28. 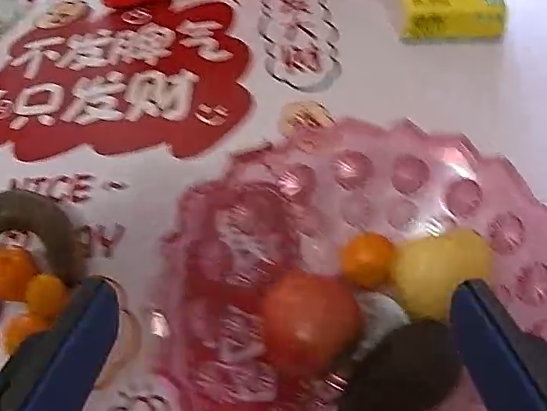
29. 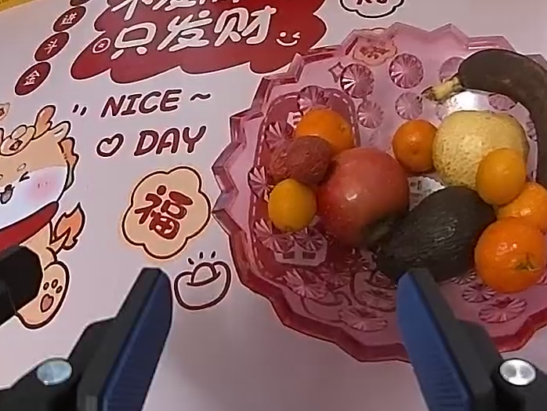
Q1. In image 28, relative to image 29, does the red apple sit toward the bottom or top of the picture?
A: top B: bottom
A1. B

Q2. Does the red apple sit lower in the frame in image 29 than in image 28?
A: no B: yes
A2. A

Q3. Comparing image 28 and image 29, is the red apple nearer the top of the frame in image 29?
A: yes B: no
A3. A

